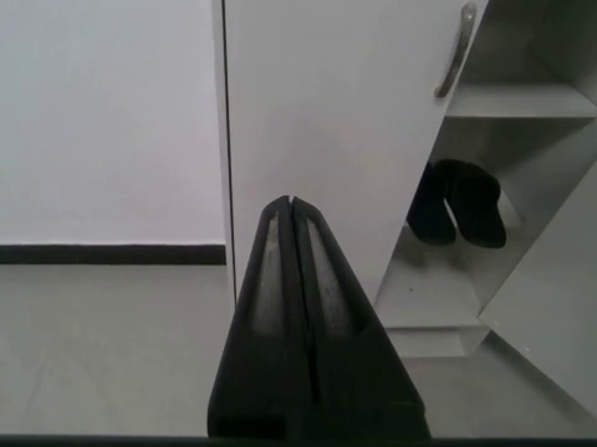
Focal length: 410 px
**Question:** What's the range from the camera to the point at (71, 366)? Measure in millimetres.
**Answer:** 914 mm

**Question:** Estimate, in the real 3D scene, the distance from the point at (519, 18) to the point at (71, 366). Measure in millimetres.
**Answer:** 1190 mm

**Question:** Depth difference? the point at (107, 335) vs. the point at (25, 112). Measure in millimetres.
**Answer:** 195 mm

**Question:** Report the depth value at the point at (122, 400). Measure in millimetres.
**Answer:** 877 mm

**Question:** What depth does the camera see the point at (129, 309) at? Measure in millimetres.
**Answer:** 1029 mm

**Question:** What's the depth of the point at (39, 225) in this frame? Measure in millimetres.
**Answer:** 997 mm

